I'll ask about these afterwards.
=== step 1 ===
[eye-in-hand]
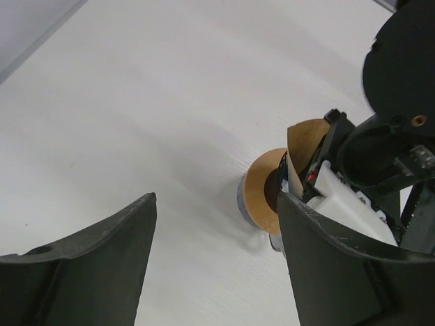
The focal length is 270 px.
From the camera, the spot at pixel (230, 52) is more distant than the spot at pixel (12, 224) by 4.8 in.
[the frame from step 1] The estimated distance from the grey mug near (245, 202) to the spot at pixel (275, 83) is 10.6 in.
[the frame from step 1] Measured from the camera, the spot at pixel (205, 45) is 20.2 in away.
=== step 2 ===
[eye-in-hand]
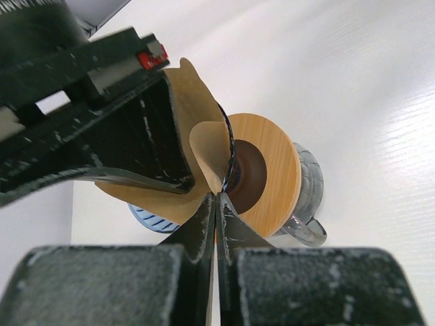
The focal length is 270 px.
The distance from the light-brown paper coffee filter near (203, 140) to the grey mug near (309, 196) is 6.0 in.
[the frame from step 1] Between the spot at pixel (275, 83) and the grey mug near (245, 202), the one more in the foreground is the grey mug near (245, 202).
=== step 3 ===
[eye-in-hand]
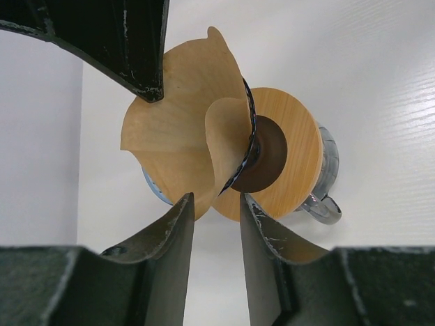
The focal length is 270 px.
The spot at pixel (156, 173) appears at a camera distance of 7.1 in.
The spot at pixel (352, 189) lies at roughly 11.2 in from the camera.
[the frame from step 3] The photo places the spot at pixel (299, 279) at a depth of 1.8 in.
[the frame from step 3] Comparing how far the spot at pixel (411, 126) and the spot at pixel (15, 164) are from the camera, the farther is the spot at pixel (15, 164).
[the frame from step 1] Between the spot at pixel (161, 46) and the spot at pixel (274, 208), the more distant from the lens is the spot at pixel (161, 46).
